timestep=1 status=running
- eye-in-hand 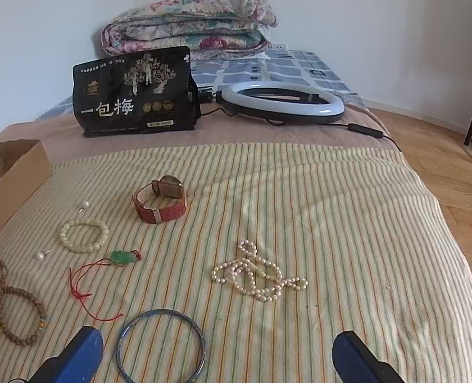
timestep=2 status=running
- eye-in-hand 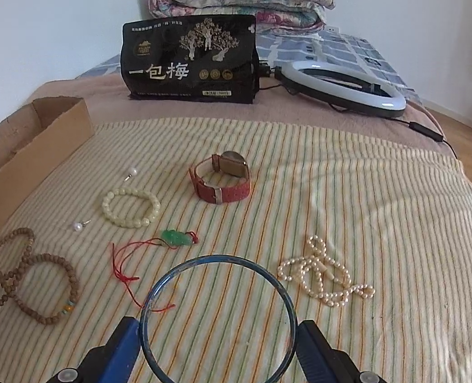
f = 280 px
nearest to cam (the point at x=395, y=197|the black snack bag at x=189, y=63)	The point at x=395, y=197.
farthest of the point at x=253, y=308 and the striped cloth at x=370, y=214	The striped cloth at x=370, y=214.
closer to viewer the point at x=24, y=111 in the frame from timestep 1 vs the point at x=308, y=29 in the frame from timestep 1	The point at x=24, y=111 in the frame from timestep 1.
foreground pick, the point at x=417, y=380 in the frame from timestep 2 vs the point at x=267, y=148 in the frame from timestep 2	The point at x=417, y=380 in the frame from timestep 2.
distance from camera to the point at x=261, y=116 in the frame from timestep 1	474 millimeters.
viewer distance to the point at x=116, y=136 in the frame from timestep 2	367 millimeters.
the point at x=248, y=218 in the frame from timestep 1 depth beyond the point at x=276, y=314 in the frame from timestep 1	82 millimeters.
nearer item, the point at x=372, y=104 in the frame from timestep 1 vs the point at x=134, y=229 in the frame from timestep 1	The point at x=134, y=229 in the frame from timestep 1.
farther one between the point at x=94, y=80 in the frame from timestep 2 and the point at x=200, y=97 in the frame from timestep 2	The point at x=94, y=80 in the frame from timestep 2.
